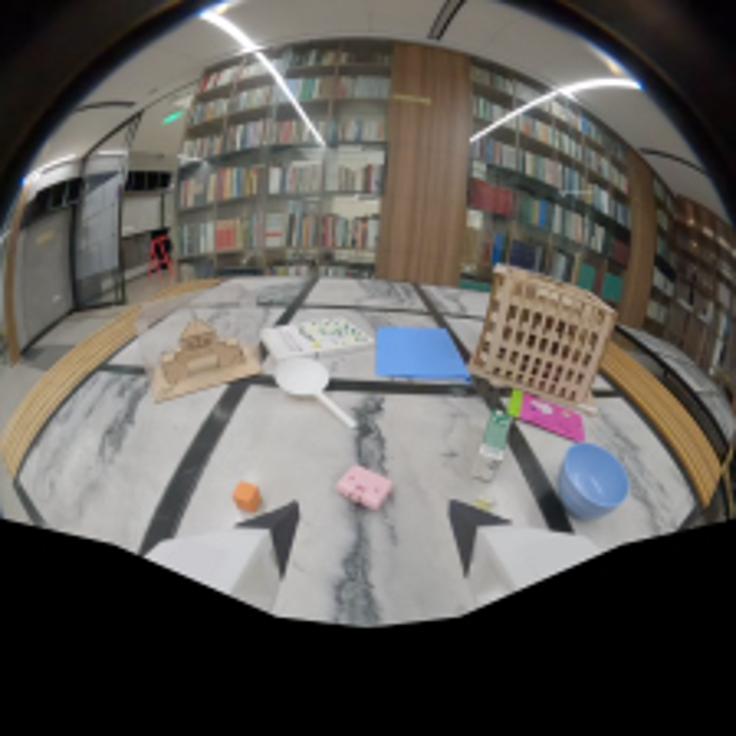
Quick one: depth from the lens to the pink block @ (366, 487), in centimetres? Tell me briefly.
Estimated at 36.6cm.
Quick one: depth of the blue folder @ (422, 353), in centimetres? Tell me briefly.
Estimated at 78.7cm.
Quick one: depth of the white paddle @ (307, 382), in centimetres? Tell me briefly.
Estimated at 59.5cm.
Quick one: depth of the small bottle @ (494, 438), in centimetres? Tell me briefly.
Estimated at 42.4cm.
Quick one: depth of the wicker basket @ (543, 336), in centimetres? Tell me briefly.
Estimated at 59.5cm.
